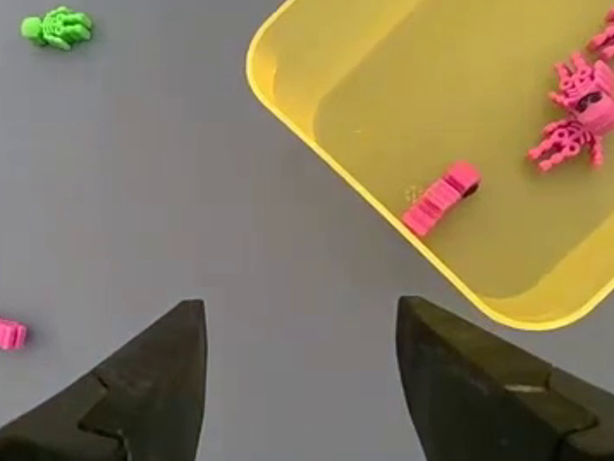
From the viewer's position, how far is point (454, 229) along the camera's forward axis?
22.2cm

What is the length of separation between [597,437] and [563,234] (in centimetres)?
16.7

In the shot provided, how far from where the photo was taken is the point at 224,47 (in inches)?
10.07

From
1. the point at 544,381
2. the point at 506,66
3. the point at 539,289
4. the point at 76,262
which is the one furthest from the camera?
the point at 76,262

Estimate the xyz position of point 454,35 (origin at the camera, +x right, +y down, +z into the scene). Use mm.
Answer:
(59, -79, 235)

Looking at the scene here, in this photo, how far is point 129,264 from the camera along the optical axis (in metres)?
0.247

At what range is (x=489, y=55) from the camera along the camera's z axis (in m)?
0.231

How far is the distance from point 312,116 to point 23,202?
147 mm

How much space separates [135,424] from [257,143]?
0.195 meters

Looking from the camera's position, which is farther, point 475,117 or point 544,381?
point 475,117

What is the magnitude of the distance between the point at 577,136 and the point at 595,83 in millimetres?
19

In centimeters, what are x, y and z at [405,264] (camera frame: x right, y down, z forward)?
(3.8, 1.3, 22.6)

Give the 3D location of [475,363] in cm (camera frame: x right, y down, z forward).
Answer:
(2.3, 1.8, 7.9)

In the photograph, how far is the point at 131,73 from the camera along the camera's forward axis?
0.263 m

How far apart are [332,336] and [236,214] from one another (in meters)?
0.066

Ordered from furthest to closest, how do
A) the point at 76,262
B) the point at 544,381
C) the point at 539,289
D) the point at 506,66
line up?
1. the point at 76,262
2. the point at 506,66
3. the point at 539,289
4. the point at 544,381

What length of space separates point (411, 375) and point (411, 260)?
12.8 cm

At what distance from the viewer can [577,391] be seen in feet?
0.236

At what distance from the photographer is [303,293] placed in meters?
0.231

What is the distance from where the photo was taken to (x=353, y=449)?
21.8cm

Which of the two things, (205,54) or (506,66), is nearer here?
(506,66)

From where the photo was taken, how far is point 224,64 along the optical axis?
0.254m

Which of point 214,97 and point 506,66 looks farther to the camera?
point 214,97
